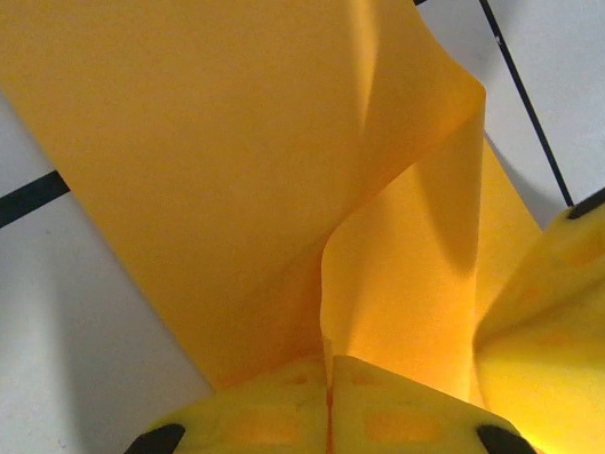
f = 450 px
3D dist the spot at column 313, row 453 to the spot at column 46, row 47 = 7.5 centimetres
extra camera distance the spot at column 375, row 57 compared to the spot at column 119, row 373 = 3.2 centimetres
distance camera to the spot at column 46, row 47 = 7.5 centimetres
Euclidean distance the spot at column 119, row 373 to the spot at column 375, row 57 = 8.9 centimetres
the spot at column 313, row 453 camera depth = 5.9 centimetres
